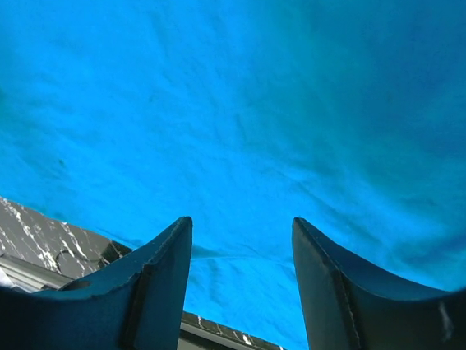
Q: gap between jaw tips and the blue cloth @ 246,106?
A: My estimate: 0.067 m.
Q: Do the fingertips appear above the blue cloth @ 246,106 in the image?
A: No.
